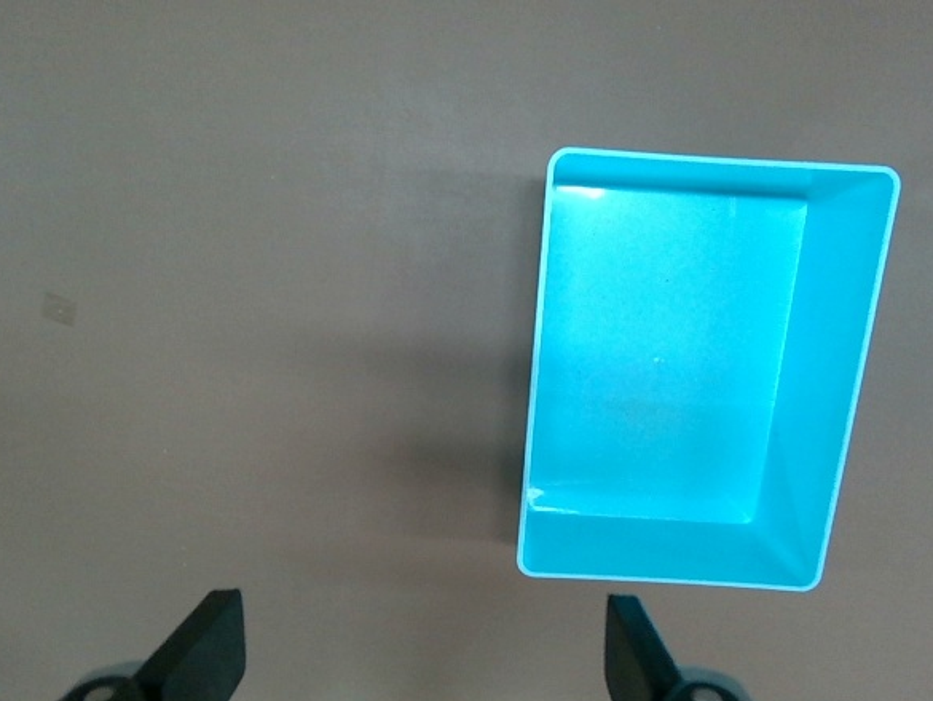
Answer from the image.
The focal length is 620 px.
Question: Quick one: fingertip distance to the box at x=849, y=384?
[1] 0.24 meters
[2] 1.36 meters
[3] 0.76 meters
[4] 0.43 meters
Answer: 4

